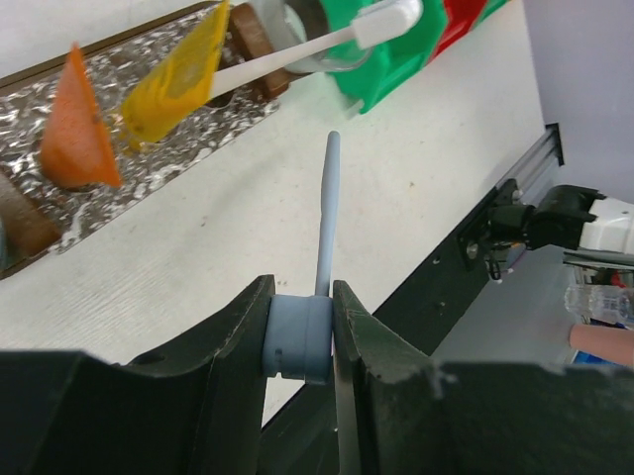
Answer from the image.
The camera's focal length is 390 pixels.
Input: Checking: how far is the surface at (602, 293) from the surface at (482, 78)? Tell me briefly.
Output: roughly 59.5 centimeters
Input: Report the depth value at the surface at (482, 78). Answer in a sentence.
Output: The depth is 61.1 centimeters.
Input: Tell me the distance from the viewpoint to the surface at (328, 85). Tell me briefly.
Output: Roughly 42.2 centimeters.
